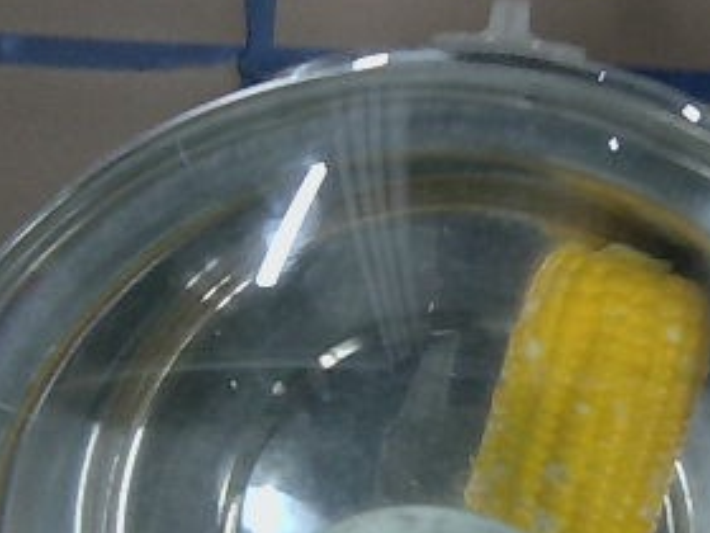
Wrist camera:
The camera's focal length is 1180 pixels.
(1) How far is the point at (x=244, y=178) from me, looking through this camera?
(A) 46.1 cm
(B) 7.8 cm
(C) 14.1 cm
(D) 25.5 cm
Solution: (D)
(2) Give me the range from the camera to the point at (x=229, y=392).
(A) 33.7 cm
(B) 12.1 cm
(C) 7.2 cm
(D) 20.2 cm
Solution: (A)
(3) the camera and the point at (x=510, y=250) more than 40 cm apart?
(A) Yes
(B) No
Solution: (B)
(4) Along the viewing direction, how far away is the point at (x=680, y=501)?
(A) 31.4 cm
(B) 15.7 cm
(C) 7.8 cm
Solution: (A)
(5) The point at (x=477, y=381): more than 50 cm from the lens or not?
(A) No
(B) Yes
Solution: (A)
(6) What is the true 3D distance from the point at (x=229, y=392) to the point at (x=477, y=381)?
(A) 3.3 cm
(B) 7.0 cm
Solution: (B)
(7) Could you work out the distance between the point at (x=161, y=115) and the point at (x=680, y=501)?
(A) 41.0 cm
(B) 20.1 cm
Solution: (B)
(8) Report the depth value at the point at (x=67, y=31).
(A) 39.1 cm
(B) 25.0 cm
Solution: (A)
